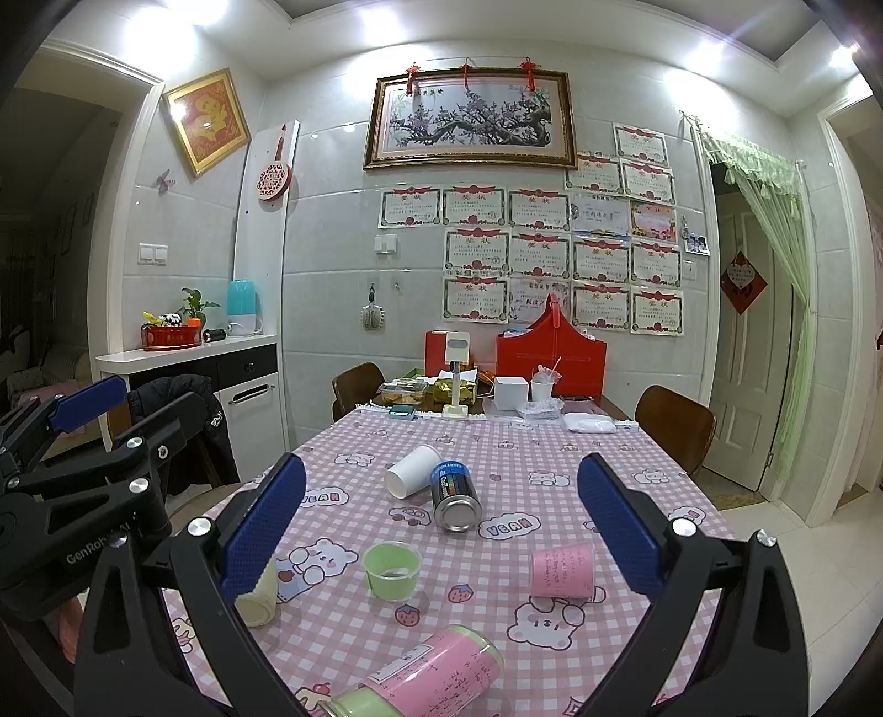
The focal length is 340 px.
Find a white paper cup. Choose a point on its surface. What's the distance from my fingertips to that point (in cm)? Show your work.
Where the fingertips would meet: at (443, 454), depth ≈ 12.9 cm
White paper cup: at (409, 476), depth ≈ 51.0 cm
Ahead = object depth - fingertip depth = 51.0 - 12.9 = 38.1 cm
Right of the fingertips ≈ -4.9 cm
Down from the fingertips ≈ 14.6 cm
Distance = √(ahead² + right² + down²) = √(38.1² + (-4.9)² + 14.6²) = 41.1 cm
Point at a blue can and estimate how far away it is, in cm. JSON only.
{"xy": [458, 509], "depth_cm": 42.0}
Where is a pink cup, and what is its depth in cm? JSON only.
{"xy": [559, 571], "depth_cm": 28.6}
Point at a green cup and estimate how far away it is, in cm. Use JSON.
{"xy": [391, 563], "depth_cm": 34.3}
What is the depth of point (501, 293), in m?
1.380
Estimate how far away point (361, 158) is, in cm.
139.5
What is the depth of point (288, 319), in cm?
157.9
